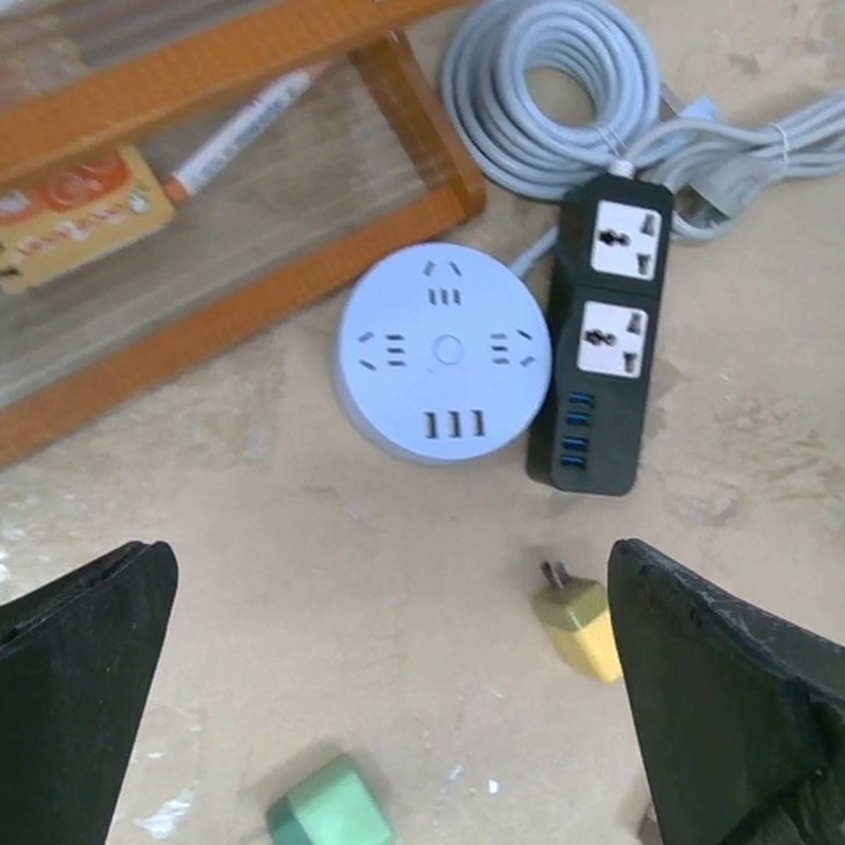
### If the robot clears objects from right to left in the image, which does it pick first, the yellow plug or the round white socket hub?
The yellow plug.

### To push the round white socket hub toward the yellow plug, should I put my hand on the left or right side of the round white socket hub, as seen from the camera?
Left.

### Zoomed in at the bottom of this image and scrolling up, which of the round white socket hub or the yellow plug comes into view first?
The yellow plug.

